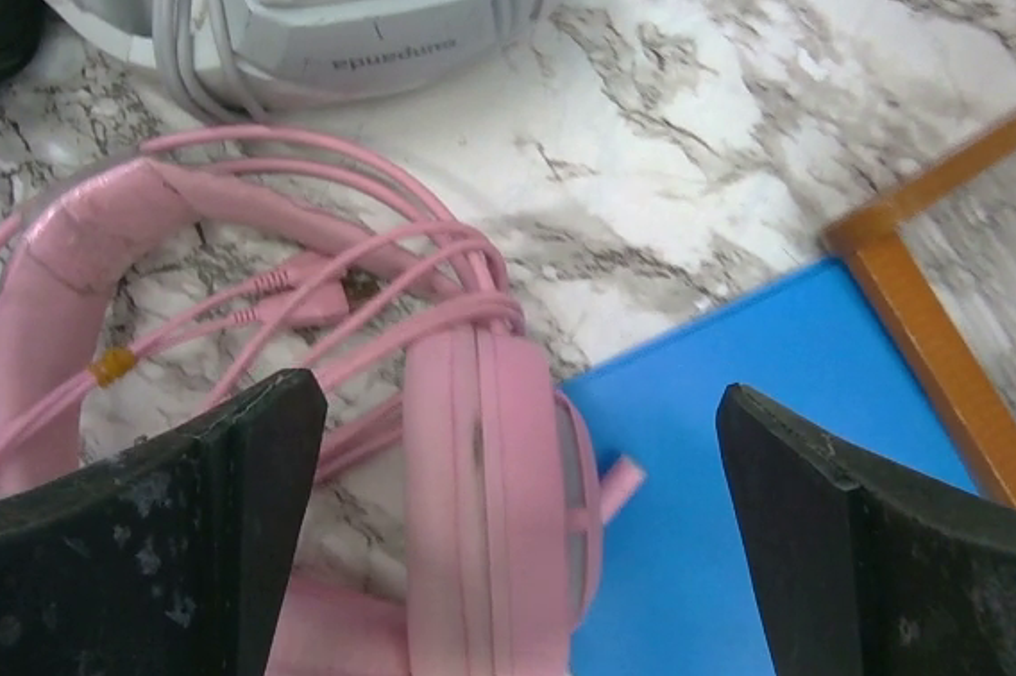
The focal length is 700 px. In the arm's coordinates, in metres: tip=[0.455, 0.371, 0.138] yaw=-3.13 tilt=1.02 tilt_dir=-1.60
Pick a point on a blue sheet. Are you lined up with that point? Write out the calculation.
Blue sheet: at (671, 655)
Where the gripper would land if lowered vertically: (511, 406)
Gap right in the picture ~ 0.058 m
Gap up in the picture ~ -0.089 m
Picture right, in the arm's axes = (cos(yaw), sin(yaw)) = (cos(-3.13), sin(-3.13)) = (-1.000, -0.012)
Picture up, in the arm's axes = (-sin(yaw), cos(yaw)) = (0.012, -1.000)
Move = gap right * picture right + gap up * picture up = 0.058 * (-1.000, -0.012) + (-0.089) * (0.012, -1.000) = (-0.059, 0.088) m
New position = tip + move = (0.455, 0.371) + (-0.059, 0.088) = (0.396, 0.459) m
Length of the move = sqrt((-0.059)**2 + 0.088**2) = 0.106 m
Lined up (within 0.02 m)? 0.106 >= 0.02, so no
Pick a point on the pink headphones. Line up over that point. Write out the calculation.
Pink headphones: at (508, 503)
Where the gripper would land if lowered vertically: (511, 406)
Gap right in the picture ~ 0.000 m
Gap up in the picture ~ -0.024 m
Picture right, in the arm's axes = (cos(yaw), sin(yaw)) = (cos(-3.13), sin(-3.13)) = (-1.000, -0.012)
Picture up, in the arm's axes = (-sin(yaw), cos(yaw)) = (0.012, -1.000)
Move = gap right * picture right + gap up * picture up = 0.000 * (-1.000, -0.012) + (-0.024) * (0.012, -1.000) = (0.000, 0.024) m
New position = tip + move = (0.455, 0.371) + (0.000, 0.024) = (0.455, 0.395) m
Length of the move = sqrt(0.000**2 + 0.024**2) = 0.024 m
Lined up before moving (within 0.02 m)? 0.024 >= 0.02, so no
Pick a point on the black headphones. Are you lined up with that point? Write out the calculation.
Black headphones: at (4, 13)
Where the gripper would land if lowered vertically: (511, 406)
Gap right in the picture ~ -0.173 m
Gap up in the picture ~ 0.138 m
Picture right, in the arm's axes = (cos(yaw), sin(yaw)) = (cos(-3.13), sin(-3.13)) = (-1.000, -0.012)
Picture up, in the arm's axes = (-sin(yaw), cos(yaw)) = (0.012, -1.000)
Move = gap right * picture right + gap up * picture up = -0.173 * (-1.000, -0.012) + 0.138 * (0.012, -1.000) = (0.175, -0.136) m
New position = tip + move = (0.455, 0.371) + (0.175, -0.136) = (0.630, 0.235) m
Length of the move = sqrt(0.175**2 + (-0.136)**2) = 0.222 m
Lined up (within 0.02 m)? 0.222 >= 0.02, so no
